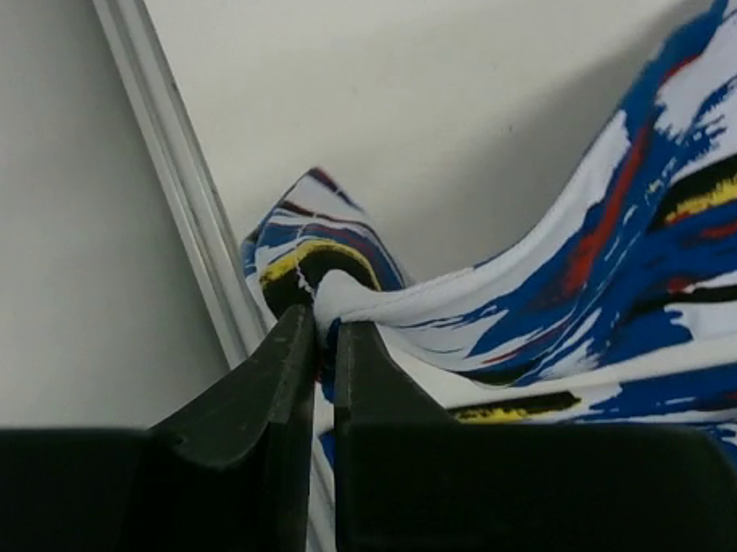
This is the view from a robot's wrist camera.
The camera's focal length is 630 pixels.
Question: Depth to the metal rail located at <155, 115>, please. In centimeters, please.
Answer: about 40.3 centimeters

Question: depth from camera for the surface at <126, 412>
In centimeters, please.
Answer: about 43.8 centimeters

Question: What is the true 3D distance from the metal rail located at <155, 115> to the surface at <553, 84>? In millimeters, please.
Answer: about 247 millimeters

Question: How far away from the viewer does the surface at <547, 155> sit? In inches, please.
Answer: about 13.0 inches

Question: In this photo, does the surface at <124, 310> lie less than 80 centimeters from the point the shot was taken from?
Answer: yes

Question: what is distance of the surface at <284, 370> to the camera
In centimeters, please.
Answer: about 10.3 centimeters

